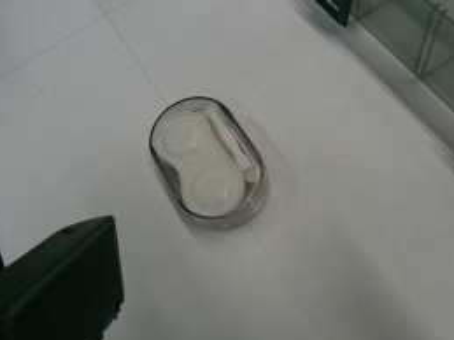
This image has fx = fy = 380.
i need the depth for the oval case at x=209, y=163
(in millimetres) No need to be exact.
roughly 165mm
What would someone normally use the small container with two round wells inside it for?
It looks like a contact lens case, which is used to store contact lenses.
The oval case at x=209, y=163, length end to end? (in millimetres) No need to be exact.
roughly 64mm
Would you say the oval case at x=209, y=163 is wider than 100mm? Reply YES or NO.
NO
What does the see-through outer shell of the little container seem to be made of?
Clear plastic
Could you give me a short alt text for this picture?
Clear oval case on a white surface
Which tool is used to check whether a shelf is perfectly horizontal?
A spirit level
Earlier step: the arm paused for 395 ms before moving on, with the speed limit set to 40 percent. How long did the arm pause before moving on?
The arm paused for 395 ms.
